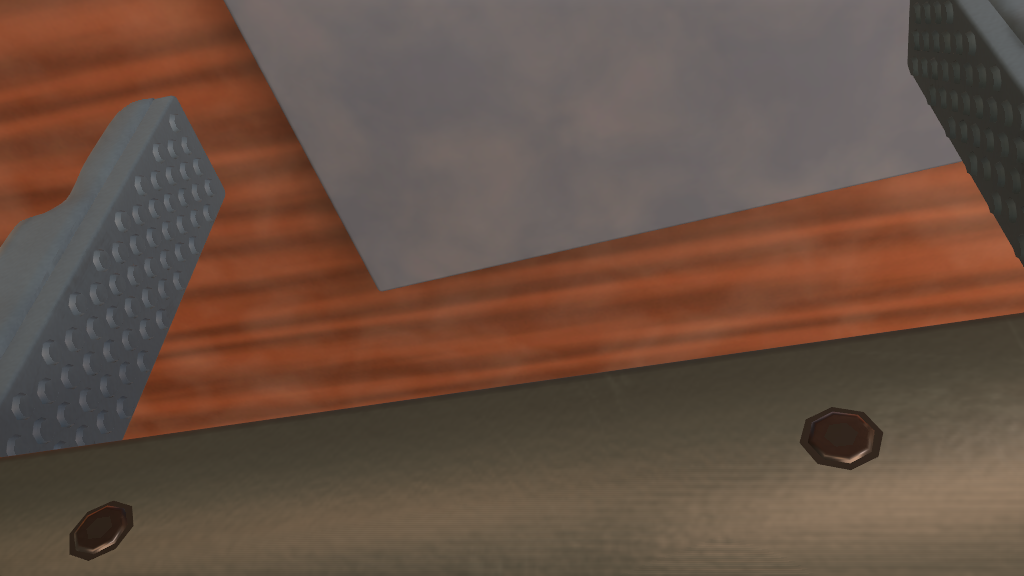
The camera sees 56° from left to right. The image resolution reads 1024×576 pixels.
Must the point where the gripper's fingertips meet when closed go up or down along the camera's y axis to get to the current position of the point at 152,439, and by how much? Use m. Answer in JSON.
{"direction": "down", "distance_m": 0.044}

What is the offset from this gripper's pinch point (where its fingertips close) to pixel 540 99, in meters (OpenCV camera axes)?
(0.008, -0.042, 0.231)

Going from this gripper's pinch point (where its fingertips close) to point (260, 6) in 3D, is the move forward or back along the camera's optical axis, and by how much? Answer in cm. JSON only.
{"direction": "forward", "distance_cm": 20.8}

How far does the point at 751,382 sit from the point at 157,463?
0.142ft

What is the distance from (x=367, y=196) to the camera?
1.356 ft

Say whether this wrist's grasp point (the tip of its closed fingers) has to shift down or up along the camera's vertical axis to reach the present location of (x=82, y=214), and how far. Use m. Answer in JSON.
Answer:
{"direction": "down", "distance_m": 0.022}

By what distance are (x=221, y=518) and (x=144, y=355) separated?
7.2 cm

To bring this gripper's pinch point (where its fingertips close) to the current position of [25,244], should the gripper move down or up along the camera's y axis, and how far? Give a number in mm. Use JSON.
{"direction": "down", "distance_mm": 27}

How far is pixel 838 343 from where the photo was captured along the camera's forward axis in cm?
6.5

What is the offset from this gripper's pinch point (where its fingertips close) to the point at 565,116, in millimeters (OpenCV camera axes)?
(18, -36, 236)

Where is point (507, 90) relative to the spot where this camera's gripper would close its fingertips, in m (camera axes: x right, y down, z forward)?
(-0.005, -0.045, 0.229)

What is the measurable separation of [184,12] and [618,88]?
17.8 cm

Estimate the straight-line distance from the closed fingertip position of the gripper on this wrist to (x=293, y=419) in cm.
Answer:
9.0

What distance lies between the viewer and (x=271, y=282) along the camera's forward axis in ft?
1.59

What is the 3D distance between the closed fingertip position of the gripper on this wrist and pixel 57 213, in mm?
71

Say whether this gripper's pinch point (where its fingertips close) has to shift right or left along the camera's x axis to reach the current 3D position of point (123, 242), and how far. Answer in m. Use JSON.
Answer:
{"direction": "left", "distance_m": 0.056}

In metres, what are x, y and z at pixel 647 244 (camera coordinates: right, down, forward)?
(0.065, -0.021, 0.463)

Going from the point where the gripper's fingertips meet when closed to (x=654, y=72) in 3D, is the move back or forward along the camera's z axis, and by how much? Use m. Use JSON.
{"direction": "forward", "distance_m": 0.222}

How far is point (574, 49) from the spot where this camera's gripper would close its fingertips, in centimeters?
22.5

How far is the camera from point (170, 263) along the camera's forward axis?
141 millimetres
